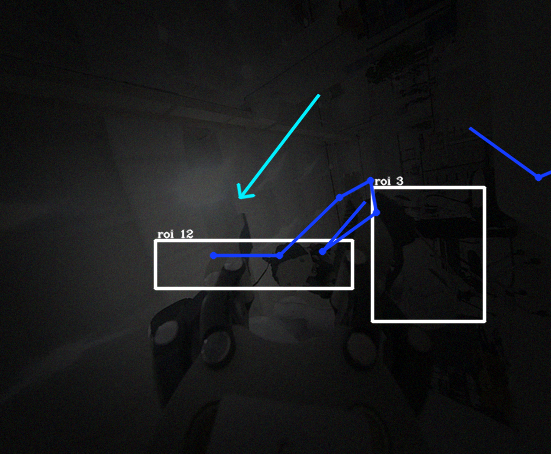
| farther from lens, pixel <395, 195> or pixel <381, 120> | Pixel <381, 120> |
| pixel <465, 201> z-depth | 2.5 meters |
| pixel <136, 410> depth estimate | 4.0 meters |
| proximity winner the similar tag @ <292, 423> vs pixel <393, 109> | The similar tag @ <292, 423> |
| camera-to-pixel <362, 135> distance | 6.9 meters |
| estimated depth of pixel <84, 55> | 3.4 meters |
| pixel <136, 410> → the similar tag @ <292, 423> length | 6.7 meters |
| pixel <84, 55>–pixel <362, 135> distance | 7.2 meters |
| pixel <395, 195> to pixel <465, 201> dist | 0.8 meters |
